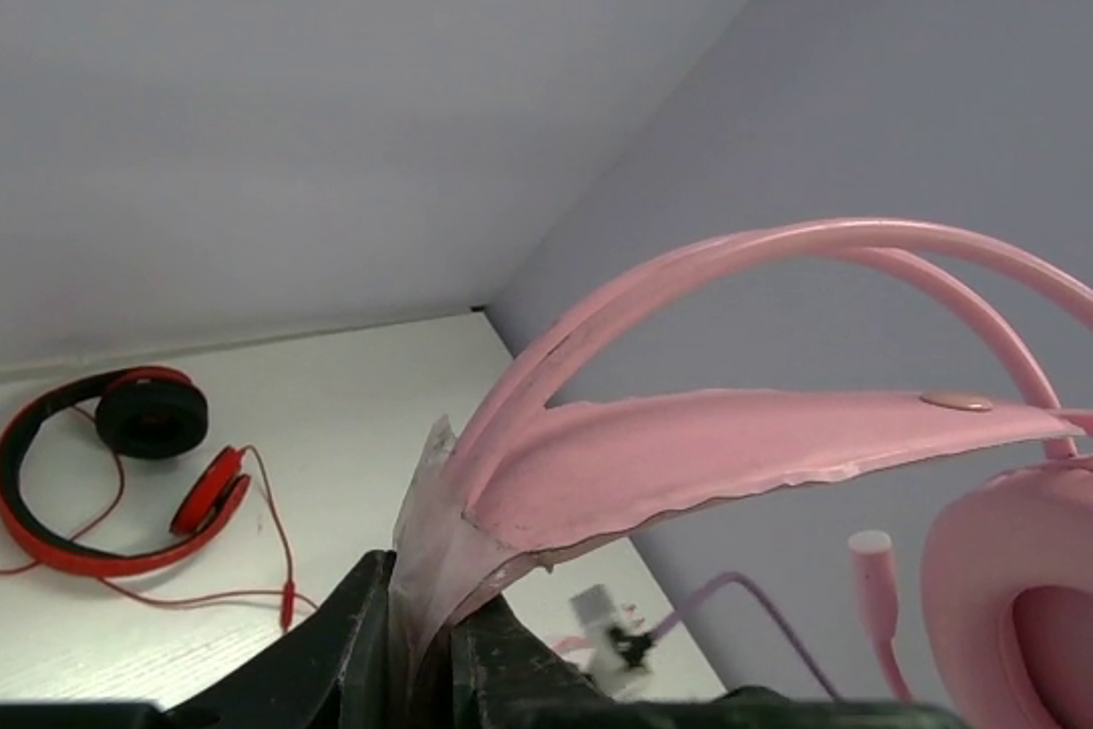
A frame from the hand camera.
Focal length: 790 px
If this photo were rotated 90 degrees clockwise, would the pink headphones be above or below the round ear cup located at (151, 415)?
Below.
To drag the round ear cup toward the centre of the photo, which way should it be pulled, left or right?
Right.
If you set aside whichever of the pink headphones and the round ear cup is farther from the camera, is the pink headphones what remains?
Yes.
